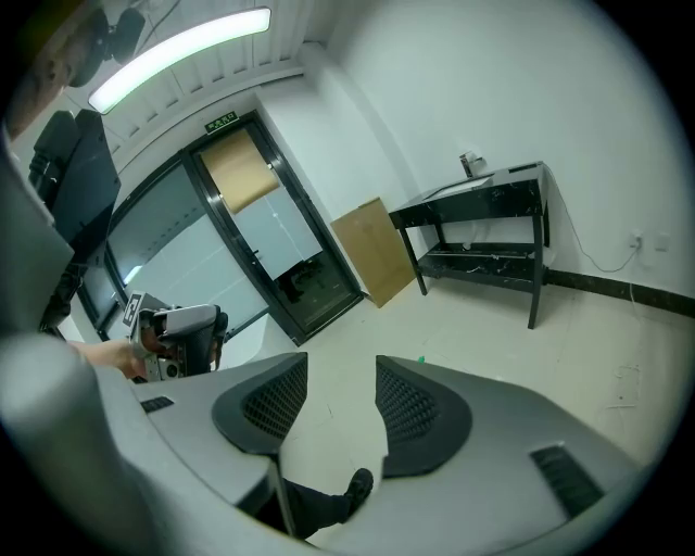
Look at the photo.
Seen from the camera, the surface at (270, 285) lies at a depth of one hundred sixty-four centimetres.
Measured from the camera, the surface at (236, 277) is one hundred fifty centimetres away.
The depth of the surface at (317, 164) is one hundred thirty-two centimetres.
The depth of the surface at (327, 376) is one hundred twenty-two centimetres.
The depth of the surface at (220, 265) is one hundred forty-three centimetres.
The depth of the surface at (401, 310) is one hundred forty-eight centimetres.
